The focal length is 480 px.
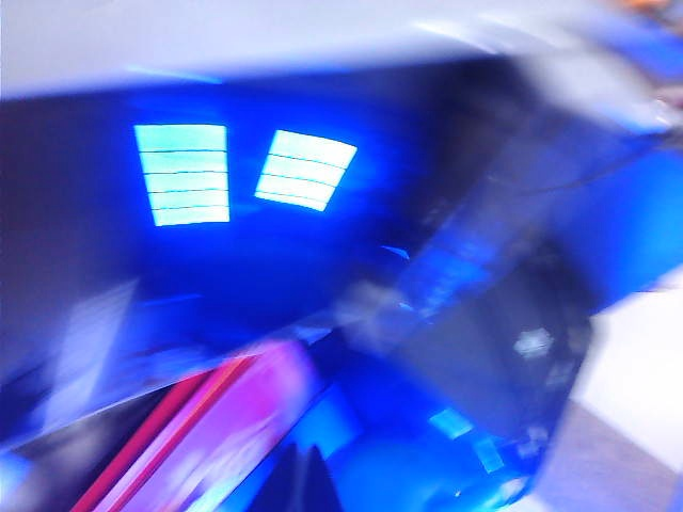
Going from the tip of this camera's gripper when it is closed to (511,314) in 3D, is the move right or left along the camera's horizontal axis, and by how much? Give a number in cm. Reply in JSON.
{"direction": "right", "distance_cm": 25.2}

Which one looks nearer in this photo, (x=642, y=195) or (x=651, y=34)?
(x=651, y=34)

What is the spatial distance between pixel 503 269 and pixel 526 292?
5.0 cm

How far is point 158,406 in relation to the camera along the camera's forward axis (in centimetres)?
53.7

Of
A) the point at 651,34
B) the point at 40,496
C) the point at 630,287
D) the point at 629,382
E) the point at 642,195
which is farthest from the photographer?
the point at 629,382

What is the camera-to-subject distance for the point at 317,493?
0.08 meters

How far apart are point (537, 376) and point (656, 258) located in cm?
26.4

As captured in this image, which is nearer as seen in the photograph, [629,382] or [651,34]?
[651,34]

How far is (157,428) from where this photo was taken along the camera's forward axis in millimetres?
521

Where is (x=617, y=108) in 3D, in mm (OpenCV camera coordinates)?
(343, -192, 626)

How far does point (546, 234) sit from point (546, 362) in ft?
0.69

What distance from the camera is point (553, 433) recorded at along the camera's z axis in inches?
25.92

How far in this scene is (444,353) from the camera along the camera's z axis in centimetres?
66.5

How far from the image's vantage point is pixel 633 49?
60.4 cm

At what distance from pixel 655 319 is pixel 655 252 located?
24.4 cm

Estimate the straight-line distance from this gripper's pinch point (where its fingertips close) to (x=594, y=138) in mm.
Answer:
678

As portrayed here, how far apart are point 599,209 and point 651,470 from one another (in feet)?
2.36

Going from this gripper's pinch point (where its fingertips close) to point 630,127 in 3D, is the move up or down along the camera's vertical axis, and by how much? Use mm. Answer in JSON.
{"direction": "up", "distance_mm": 204}

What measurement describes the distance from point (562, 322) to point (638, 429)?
1.861 feet

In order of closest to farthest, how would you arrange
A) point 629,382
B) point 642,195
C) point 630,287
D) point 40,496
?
point 40,496, point 642,195, point 630,287, point 629,382

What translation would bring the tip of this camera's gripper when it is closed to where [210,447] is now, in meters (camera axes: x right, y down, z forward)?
(-0.157, 0.188, 0.483)

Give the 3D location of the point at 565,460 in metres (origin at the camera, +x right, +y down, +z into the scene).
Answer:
(0.465, 0.441, 1.056)

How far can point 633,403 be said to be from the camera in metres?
1.06

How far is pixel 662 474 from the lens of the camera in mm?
1079

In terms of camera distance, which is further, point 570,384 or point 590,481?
point 590,481

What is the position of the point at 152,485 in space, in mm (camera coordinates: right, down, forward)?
(-214, 247, 525)

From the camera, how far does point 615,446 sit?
109.0 cm
